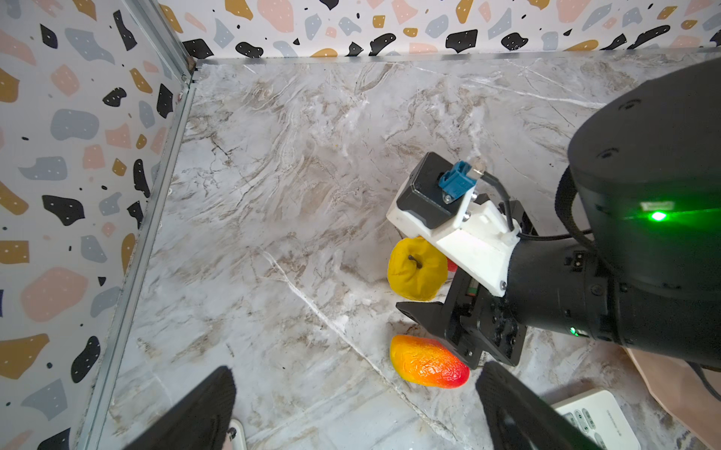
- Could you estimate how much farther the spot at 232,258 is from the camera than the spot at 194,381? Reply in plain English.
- About 0.049 m further away.
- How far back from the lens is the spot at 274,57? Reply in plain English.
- Depth: 0.491 m.
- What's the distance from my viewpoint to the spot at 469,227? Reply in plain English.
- Roughly 0.169 m from the viewpoint.
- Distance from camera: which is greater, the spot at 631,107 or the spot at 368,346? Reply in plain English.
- I think the spot at 368,346.
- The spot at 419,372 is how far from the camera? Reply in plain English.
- It's roughly 0.251 m from the lens.
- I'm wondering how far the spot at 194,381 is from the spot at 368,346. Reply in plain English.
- Close to 0.199 m.
